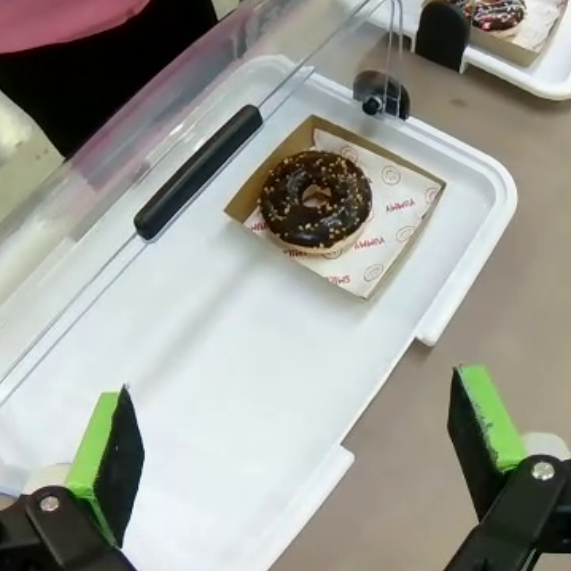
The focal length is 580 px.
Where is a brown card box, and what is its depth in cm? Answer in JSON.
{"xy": [503, 48], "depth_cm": 56.2}
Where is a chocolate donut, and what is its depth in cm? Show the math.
Location: (315, 196)
Opposite edges: (260, 201), (371, 201)
Apparent size = 371 - 260 = 111 px
Physical size: about 9.3 cm
Distance = focal length * physical size / apparent size = 580 * 9.3 / 111 = 48.6 cm
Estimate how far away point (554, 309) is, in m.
0.44
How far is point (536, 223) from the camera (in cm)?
48.1
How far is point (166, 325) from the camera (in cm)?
46.0
